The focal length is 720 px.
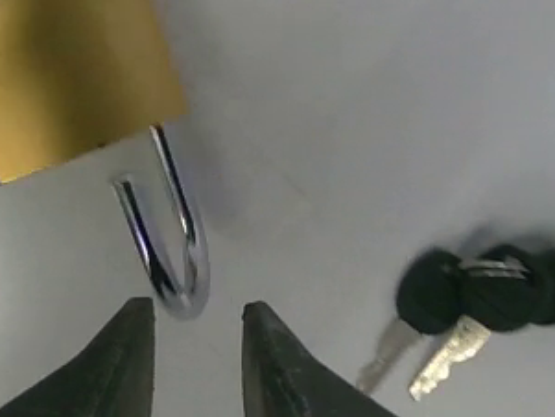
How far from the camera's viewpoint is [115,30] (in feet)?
0.515

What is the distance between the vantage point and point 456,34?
0.672ft

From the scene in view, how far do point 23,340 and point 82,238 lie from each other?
0.030 m

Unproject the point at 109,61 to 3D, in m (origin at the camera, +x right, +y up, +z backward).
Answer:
(-0.037, 0.032, -0.157)

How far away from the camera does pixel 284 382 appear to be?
9.6cm

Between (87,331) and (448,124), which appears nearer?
(87,331)

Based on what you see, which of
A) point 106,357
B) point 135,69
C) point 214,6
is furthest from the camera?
point 214,6

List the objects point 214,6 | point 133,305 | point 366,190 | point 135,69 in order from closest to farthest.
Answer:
1. point 133,305
2. point 135,69
3. point 214,6
4. point 366,190

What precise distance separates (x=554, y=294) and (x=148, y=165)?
11.7 centimetres

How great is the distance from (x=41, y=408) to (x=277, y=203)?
0.385 ft

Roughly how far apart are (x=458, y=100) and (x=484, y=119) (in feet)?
0.033

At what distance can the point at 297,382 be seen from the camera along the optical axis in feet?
0.318

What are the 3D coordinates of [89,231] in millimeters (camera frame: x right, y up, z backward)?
(-48, -6, -180)

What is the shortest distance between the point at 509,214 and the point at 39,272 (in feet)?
0.447

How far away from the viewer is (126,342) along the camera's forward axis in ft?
0.365

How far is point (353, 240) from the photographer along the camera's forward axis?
0.205 meters

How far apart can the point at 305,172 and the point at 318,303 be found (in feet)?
0.123

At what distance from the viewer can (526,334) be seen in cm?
23.1

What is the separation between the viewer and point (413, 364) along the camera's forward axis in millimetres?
219

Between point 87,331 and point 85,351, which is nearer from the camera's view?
point 85,351

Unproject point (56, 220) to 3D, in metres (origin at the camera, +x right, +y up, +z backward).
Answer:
(-0.056, -0.003, -0.177)

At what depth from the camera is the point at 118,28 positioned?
157mm
